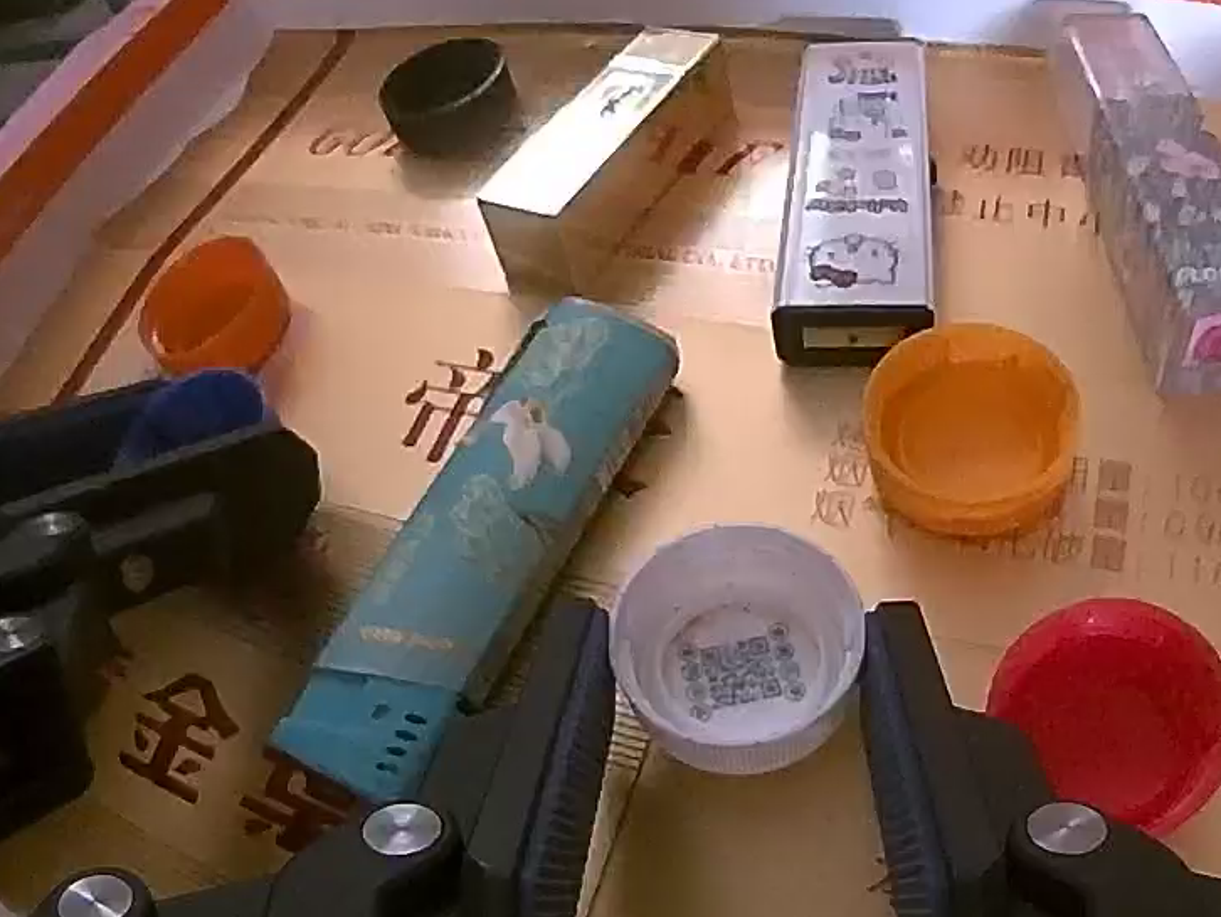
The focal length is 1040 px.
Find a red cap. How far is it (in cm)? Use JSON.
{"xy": [1122, 700], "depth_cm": 11.9}
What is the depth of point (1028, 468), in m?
0.141
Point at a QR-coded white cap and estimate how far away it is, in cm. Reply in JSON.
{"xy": [740, 633], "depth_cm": 12.7}
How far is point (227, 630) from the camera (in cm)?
14.7
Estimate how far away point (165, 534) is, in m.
0.119
